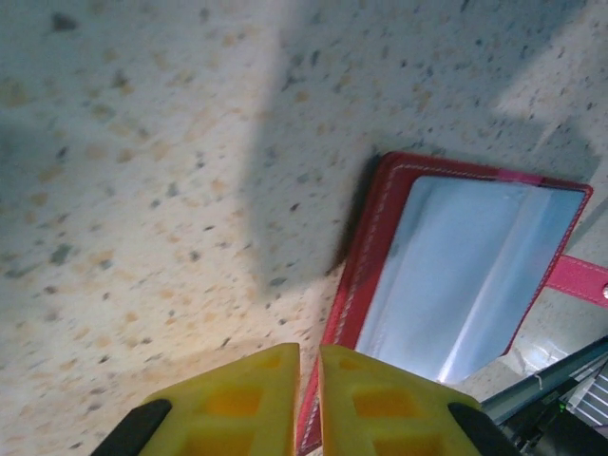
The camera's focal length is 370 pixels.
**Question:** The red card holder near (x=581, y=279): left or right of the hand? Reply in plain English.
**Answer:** In this image, the red card holder near (x=581, y=279) sits on the gripper's right.

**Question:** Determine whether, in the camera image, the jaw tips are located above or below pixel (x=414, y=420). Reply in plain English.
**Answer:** In the camera image, the jaw tips are above pixel (x=414, y=420).

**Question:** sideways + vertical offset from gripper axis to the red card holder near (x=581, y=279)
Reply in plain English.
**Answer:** The alignment correction needed for the red card holder near (x=581, y=279) in the gripper's frame is 0.153 m to the right and 0.047 m down.

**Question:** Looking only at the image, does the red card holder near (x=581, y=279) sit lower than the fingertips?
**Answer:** No.

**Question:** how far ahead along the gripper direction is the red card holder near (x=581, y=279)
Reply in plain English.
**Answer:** Moving straight along its axis, the tool tip reaches the level of the red card holder near (x=581, y=279) after 0.105 m.

